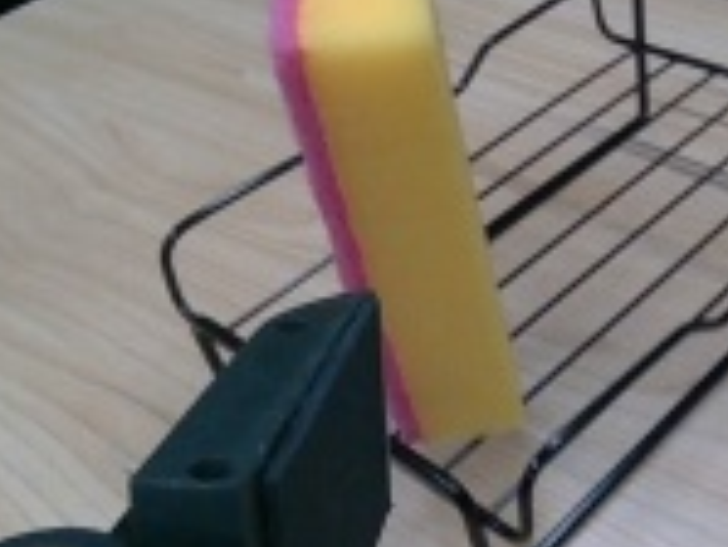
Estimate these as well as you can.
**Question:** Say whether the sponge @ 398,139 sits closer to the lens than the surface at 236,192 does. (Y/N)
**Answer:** Y

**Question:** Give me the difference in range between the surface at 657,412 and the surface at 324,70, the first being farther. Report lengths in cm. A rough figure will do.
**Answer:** 10cm

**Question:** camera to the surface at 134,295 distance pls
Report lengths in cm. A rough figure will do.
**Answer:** 40cm

